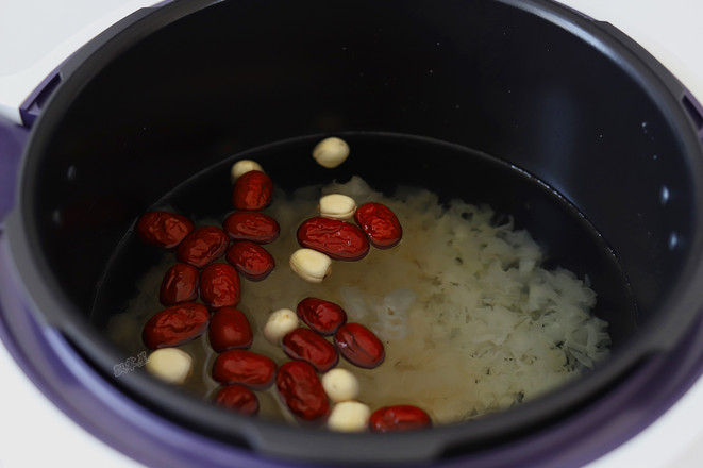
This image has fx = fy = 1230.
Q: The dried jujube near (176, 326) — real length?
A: 1.1 in
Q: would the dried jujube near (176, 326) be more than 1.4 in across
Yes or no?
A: no
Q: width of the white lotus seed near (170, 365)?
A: 0.5 in
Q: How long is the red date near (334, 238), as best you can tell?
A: 1.2 in
